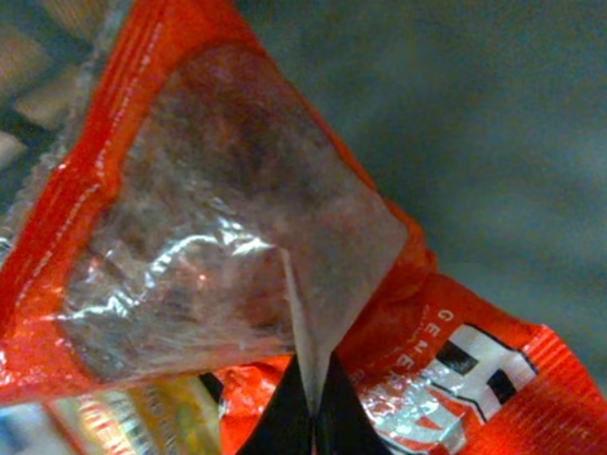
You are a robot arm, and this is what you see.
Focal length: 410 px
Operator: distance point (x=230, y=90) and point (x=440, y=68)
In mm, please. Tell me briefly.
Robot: Around 77 mm, point to point.
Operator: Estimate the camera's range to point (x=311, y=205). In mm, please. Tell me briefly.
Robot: Depth: 108 mm.
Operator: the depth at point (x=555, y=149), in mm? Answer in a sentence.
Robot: I'd estimate 134 mm.
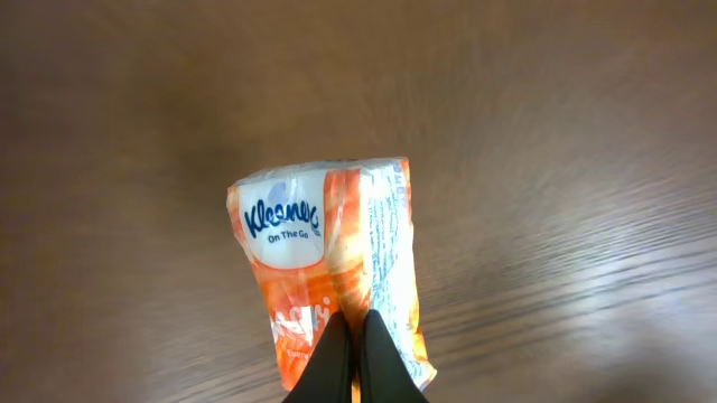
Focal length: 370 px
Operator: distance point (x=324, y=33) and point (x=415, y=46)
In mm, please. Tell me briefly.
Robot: Around 48 mm, point to point.
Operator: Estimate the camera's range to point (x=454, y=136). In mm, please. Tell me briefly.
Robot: Depth: 196 mm.
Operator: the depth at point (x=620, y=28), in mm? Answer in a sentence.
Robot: I'd estimate 189 mm.
